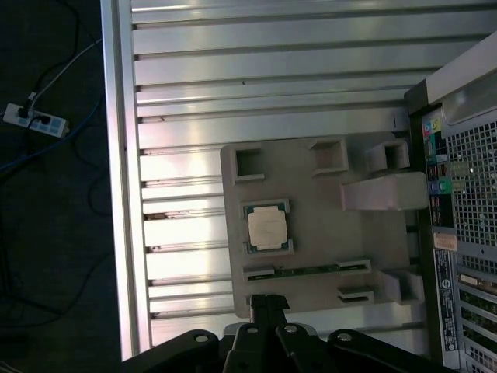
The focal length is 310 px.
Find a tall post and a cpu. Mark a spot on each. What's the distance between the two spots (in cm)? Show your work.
Tall post: pixel (384, 191), depth ≈ 25.4 cm
Cpu: pixel (269, 229), depth ≈ 35.3 cm
Offset in the image plane ≈ 9.8 cm
Depth offset = 35.3 - 25.4 = 9.9 cm
Distance = √(offset in the image plane² + depth offset²) = √(9.8² + 9.9²) = 13.9 cm
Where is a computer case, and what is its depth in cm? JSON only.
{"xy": [467, 232], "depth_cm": 30.8}
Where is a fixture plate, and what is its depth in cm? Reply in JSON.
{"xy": [311, 232], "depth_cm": 36.8}
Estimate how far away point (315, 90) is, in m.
0.384
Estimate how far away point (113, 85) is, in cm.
37.5
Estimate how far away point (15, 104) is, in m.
1.176
